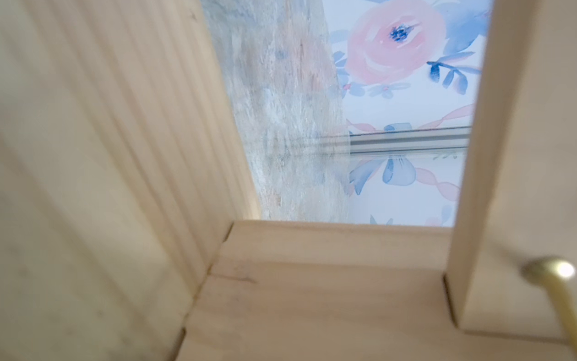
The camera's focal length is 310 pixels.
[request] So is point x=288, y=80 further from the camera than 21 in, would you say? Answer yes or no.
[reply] No
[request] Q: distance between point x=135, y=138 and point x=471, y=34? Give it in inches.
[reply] About 17.8 in apart.
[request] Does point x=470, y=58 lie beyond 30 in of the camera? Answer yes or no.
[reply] No
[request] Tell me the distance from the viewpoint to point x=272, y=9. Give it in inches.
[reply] Point x=272, y=9 sits about 7.2 in away.
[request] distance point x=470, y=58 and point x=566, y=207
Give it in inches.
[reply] I get 17.9 in.
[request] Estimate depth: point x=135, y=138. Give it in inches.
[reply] 2.4 in.
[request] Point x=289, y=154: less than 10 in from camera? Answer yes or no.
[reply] Yes
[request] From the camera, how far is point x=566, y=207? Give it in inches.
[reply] Its depth is about 2.2 in.
